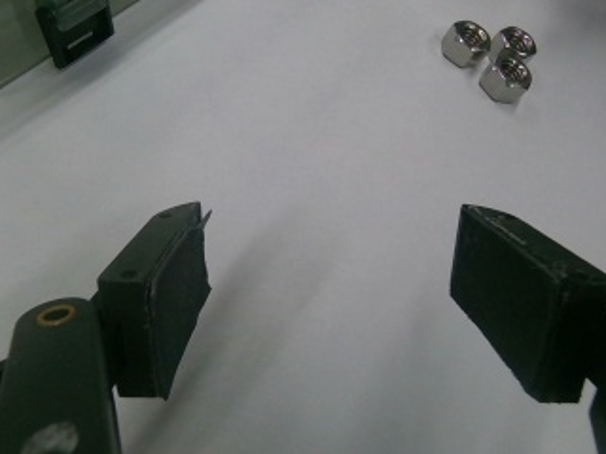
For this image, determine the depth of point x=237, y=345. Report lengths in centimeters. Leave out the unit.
12.9
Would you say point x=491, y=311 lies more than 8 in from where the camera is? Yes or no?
no
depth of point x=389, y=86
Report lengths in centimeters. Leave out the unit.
19.5
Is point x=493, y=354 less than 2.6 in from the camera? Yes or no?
no
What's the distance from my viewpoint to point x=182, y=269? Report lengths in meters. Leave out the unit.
0.082
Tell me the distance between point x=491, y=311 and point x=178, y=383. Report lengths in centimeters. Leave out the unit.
8.8
